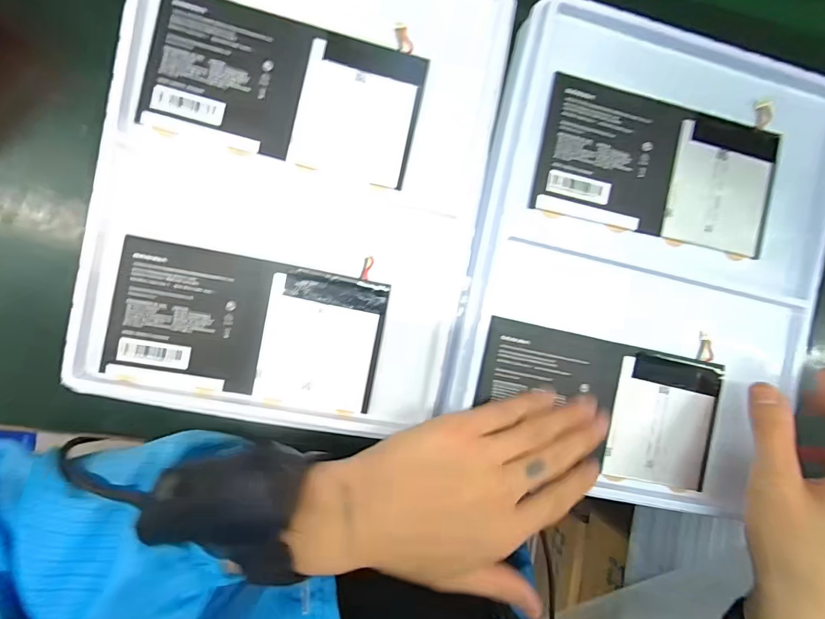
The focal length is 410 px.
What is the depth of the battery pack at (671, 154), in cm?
28.7
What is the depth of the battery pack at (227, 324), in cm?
27.7
